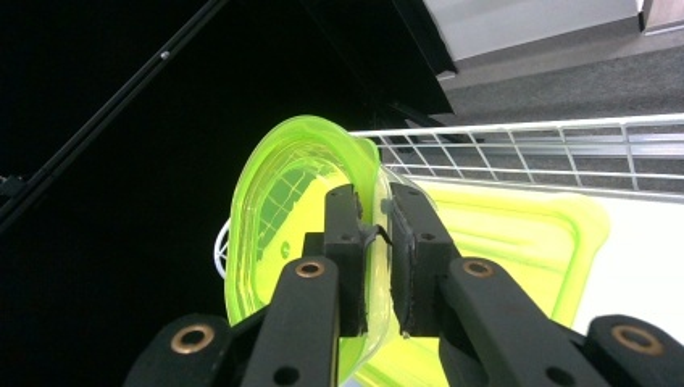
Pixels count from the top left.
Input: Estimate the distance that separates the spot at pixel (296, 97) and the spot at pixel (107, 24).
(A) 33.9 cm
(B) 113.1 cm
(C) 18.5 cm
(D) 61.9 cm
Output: D
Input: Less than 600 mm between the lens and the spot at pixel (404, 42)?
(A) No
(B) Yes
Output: A
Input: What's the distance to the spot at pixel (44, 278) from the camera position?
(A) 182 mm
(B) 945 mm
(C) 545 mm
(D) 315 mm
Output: B
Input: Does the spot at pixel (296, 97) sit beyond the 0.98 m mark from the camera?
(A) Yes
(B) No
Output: A
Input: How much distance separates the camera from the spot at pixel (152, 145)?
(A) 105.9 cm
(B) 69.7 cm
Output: A
